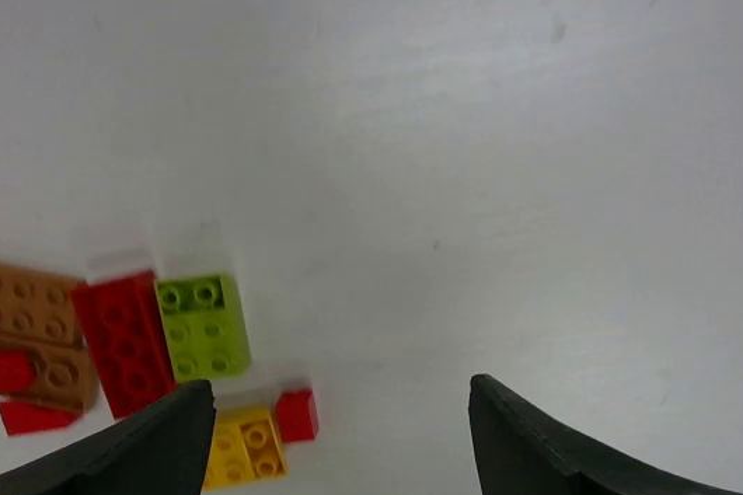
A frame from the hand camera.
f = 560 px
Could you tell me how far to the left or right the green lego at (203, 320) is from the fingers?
63 millimeters to the left.
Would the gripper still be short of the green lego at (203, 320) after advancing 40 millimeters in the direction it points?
Yes.
